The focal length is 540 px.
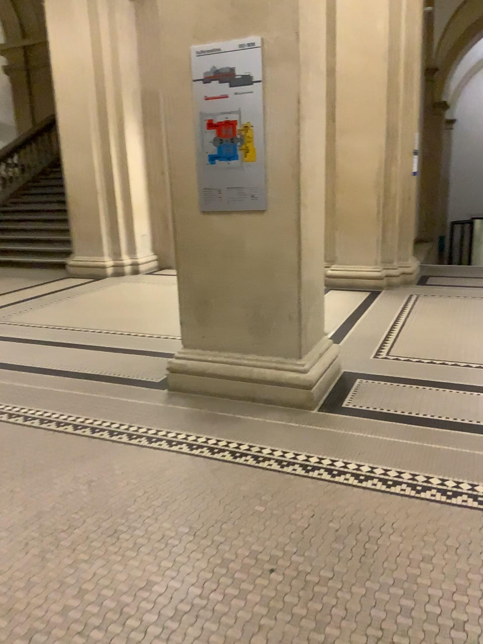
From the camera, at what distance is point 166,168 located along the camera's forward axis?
10.8 feet

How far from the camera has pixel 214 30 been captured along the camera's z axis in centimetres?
294

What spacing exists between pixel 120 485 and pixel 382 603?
49.4 inches

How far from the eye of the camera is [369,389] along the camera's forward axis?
11.4ft

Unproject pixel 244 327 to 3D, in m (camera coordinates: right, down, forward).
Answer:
(0.02, 0.08, 3.33)

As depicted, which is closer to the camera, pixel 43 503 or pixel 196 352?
pixel 43 503

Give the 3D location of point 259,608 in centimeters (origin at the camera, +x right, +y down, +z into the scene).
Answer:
(6, 95, 174)

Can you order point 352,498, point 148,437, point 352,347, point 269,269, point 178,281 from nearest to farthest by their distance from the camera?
point 352,498 < point 148,437 < point 269,269 < point 178,281 < point 352,347

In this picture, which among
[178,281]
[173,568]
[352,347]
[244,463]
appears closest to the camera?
[173,568]

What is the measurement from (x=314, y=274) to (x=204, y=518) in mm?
1798

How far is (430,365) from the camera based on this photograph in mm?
3812

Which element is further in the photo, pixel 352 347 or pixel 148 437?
pixel 352 347

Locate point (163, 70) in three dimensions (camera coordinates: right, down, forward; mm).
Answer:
(-451, -1434, 3139)

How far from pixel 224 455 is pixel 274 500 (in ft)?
1.53

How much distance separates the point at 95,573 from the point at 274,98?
7.95 feet

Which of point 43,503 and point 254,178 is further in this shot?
point 254,178

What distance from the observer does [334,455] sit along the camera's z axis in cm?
267

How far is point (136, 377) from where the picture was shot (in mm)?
3840

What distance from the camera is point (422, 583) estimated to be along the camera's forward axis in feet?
5.94

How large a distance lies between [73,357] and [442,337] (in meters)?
2.98

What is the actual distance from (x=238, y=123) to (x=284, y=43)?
47 cm

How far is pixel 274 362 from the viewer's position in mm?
3311

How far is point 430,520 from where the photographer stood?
2137 millimetres
